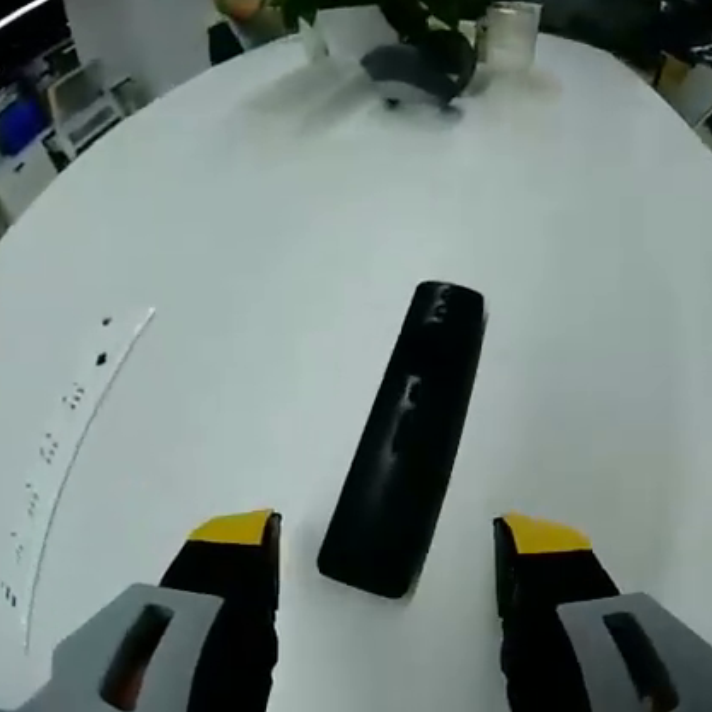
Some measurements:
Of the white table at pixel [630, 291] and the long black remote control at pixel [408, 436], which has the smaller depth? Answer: The long black remote control.
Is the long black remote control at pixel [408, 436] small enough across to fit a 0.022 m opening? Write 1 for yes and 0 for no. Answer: 0
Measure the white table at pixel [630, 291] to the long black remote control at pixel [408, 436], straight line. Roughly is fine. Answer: 17 cm.
